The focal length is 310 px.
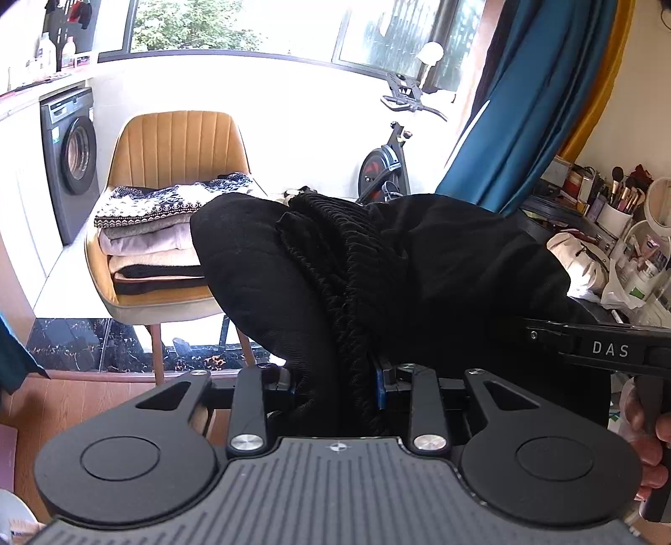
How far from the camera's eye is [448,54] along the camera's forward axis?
71.16 inches

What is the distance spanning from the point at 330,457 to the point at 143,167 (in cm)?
104.2

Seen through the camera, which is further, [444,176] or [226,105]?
[226,105]

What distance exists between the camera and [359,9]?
1573 mm

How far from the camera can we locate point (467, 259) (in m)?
0.179

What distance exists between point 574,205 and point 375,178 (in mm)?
1261

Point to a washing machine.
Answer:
[69,159]

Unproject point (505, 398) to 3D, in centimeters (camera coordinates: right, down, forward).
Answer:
(4.8, 3.5, 7.6)

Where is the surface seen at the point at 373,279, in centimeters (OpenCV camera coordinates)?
(1.5, 0.1, 13.5)

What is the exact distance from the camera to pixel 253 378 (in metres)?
0.091

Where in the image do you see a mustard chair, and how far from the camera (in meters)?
(180, 147), 0.851 meters

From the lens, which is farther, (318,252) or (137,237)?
(137,237)

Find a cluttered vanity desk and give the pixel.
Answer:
(608, 218)

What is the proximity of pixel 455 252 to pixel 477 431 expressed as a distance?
5.26 inches

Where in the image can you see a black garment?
(440, 268)

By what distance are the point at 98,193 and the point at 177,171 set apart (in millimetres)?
1382

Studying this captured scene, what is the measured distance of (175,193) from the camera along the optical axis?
69.9 centimetres

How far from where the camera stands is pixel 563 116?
648 millimetres

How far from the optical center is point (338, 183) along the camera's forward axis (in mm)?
2314

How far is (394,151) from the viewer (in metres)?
1.763

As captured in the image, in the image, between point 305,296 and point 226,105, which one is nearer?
point 305,296
